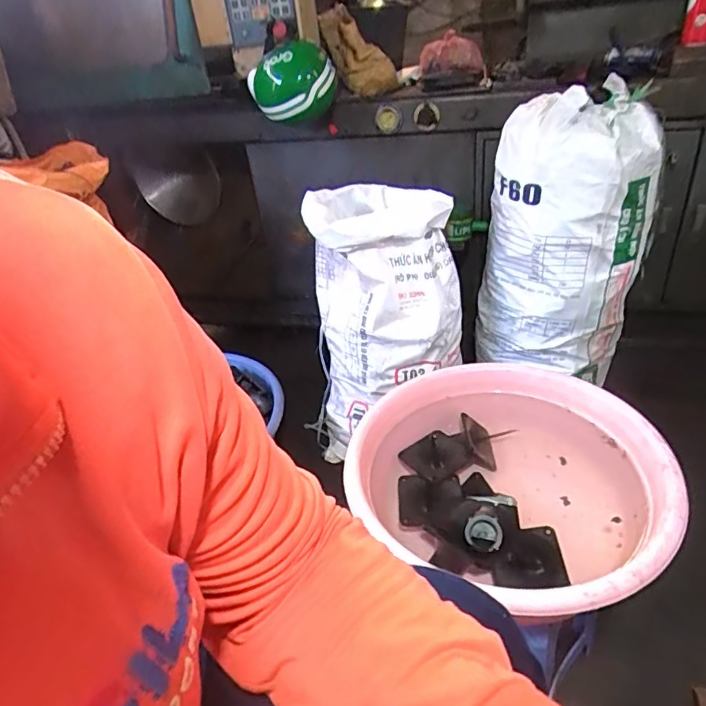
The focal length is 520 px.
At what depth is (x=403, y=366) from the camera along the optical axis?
132.4cm

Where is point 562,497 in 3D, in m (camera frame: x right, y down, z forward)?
(0.303, 0.209, 0.745)

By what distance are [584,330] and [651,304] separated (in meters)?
0.449

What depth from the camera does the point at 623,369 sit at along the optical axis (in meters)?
1.697

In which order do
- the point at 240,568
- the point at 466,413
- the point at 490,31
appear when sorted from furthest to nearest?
the point at 490,31
the point at 466,413
the point at 240,568

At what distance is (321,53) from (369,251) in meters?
0.724

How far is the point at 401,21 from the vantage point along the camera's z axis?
7.257 feet

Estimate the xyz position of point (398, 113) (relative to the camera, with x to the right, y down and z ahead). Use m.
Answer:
(0.147, -0.773, 1.665)

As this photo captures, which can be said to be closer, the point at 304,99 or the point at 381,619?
the point at 381,619

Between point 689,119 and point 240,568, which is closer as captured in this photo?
point 240,568

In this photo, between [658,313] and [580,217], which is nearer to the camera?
[580,217]

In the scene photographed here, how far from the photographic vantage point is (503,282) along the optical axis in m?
1.381

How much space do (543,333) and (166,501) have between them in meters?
1.282

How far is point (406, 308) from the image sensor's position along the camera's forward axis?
1298 mm

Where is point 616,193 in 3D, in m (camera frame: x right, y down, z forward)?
(0.600, -0.364, 1.173)

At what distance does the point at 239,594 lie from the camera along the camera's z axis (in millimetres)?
291

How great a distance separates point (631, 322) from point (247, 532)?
1.683 meters

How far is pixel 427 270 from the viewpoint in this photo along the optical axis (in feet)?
4.212

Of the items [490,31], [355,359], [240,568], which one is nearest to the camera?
[240,568]

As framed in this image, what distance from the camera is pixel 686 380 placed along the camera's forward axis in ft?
5.397

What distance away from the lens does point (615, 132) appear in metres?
1.168

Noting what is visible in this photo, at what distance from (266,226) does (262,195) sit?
0.514 feet

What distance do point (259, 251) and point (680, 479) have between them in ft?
6.177
